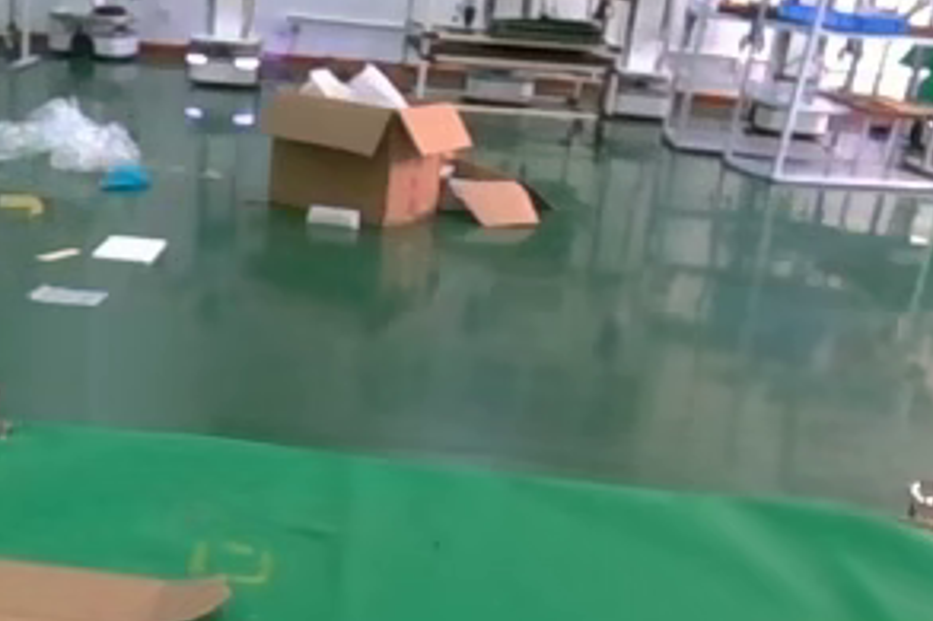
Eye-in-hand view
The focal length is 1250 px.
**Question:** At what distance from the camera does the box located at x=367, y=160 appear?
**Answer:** 12.9 ft from the camera.

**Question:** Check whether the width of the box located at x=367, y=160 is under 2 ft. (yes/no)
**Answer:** yes

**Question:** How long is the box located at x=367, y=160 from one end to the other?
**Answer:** It's 1.8 ft long.

